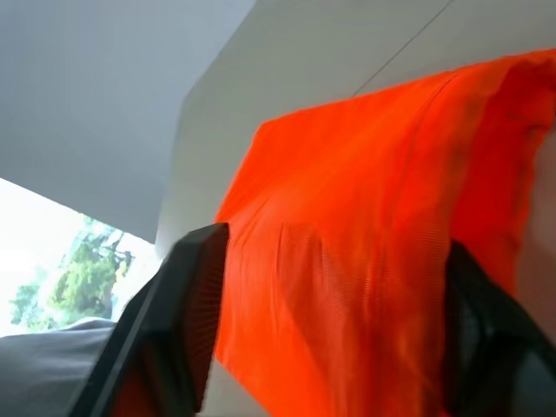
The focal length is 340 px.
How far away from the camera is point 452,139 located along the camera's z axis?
0.308ft

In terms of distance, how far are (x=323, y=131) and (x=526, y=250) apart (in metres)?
0.127

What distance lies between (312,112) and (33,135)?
36.71 inches

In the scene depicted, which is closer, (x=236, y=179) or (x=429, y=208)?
(x=429, y=208)

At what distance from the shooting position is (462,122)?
0.095m

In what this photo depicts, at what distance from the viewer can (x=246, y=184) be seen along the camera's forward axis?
0.793 feet

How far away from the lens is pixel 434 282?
0.077m

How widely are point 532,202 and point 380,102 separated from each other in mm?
90

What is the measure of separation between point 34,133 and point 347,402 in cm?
104.4

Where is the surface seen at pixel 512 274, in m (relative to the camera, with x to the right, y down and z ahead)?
(0.061, 0.017, 0.087)

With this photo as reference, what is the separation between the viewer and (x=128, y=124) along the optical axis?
0.878 meters

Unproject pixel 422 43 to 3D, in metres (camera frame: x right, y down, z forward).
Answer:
(0.075, -0.085, 0.173)

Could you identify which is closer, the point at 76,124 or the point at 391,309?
the point at 391,309

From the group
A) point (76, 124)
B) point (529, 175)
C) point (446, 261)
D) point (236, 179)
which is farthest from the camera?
point (76, 124)

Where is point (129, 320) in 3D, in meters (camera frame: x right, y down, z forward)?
(-0.027, 0.021, 0.063)

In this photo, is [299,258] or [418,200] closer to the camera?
[418,200]

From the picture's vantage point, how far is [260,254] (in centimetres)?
15.3

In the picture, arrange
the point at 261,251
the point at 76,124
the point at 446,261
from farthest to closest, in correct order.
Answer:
the point at 76,124 → the point at 261,251 → the point at 446,261

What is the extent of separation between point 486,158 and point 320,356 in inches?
2.88

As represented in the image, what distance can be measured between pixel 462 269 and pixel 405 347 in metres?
0.021

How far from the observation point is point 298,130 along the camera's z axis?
21.9 centimetres

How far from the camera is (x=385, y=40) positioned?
0.201 meters

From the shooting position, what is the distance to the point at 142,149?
924mm
